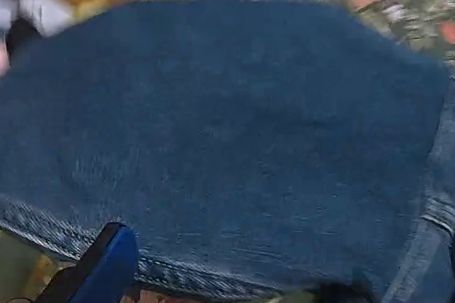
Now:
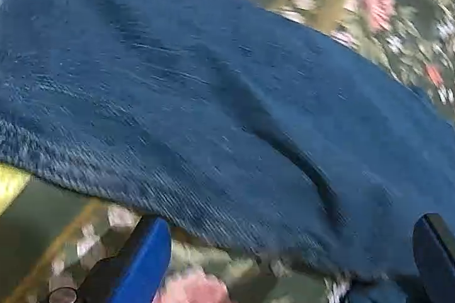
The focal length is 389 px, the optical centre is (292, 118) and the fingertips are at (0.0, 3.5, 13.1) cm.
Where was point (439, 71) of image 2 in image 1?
out of view
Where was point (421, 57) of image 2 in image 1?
[433, 18]
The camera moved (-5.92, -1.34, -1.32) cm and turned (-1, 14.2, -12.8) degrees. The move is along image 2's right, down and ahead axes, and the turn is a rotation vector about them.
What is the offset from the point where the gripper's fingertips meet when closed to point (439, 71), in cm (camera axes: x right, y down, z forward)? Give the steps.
In image 1: out of view, so can't triangulate
Estimated depth ~ 34.7 cm
Right of the camera ~ 13.9 cm
Down from the camera ~ -4.5 cm
From the fingertips = (right, down, depth) - fingertips = (13.9, -4.5, 34.7) - (0.0, 3.5, 13.1) = (13.9, -8.0, 21.6) cm
Is that point where the fingertips would close? no
